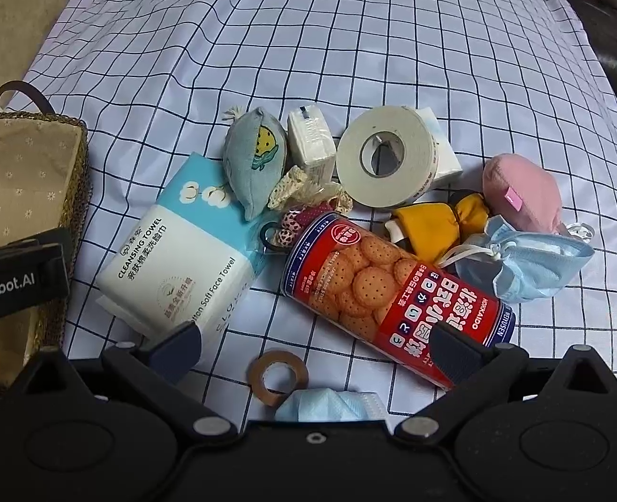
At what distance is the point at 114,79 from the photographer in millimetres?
334

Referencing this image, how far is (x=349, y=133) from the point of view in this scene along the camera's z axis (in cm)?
30.4

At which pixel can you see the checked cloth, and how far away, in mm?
(356,44), 356 mm

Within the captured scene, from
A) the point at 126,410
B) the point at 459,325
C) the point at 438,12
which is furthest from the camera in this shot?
the point at 438,12

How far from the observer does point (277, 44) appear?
36.5 centimetres

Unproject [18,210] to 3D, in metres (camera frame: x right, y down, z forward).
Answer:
(-0.312, -0.041, 0.287)

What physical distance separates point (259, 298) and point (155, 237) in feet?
0.323

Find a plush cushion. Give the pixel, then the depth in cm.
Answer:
[525, 195], 22.8 cm

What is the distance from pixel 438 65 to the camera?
0.347 metres

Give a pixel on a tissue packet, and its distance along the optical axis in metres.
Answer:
[311, 145], 0.257 metres

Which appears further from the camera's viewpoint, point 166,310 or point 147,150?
point 147,150

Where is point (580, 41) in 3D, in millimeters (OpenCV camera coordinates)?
(494, -380, 420)

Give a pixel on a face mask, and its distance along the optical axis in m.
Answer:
[532,262], 0.213 m

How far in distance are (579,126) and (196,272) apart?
43.5 cm

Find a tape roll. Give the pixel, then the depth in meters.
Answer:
(385, 155), 0.301 meters

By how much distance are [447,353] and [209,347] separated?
0.691ft

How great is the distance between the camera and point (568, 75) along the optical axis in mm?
344

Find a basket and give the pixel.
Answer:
(0,182)

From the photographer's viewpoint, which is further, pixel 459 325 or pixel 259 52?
pixel 259 52

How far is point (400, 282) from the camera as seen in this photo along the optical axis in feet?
0.718

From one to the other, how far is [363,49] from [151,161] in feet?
0.856

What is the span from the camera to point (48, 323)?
20.7 centimetres

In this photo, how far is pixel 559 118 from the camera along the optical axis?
31.4cm
